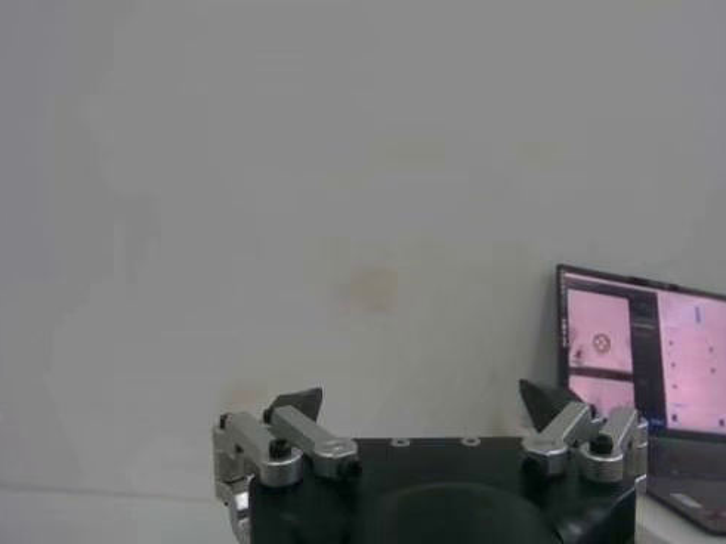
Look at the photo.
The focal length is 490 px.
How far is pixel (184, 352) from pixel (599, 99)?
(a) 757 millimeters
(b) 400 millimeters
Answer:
(a) 757 millimeters
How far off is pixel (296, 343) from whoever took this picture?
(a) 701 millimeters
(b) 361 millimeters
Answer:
(a) 701 millimeters
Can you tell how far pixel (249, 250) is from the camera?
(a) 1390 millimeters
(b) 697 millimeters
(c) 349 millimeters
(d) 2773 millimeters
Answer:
(b) 697 millimeters
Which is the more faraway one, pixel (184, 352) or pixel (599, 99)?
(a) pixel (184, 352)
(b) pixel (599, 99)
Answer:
(b) pixel (599, 99)
